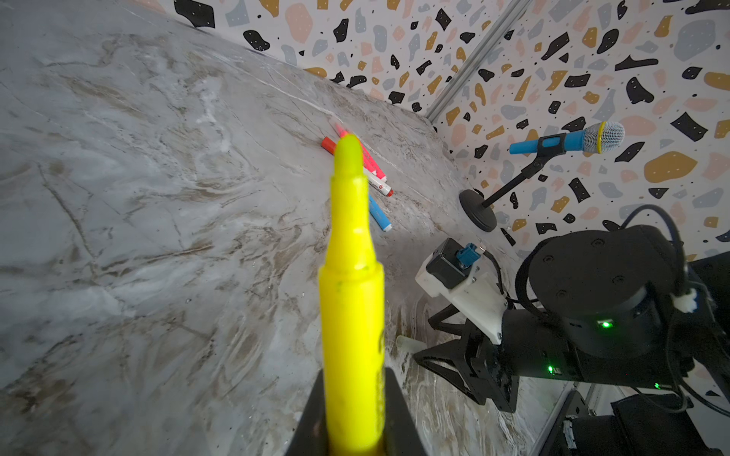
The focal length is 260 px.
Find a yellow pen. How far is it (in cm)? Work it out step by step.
Pixel: (361, 437)
Endpoints: (320, 295), (383, 295)
Span in pixels = 383 - 320 = 63 px
Actual span: about 1.3 cm
Depth = focal length * actual span / span in pixels = 260 * 1.3 / 63 = 5.4 cm
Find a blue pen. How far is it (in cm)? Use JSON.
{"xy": [376, 211], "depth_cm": 40.0}
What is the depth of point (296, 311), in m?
0.261
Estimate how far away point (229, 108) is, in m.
0.356
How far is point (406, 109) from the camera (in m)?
0.747
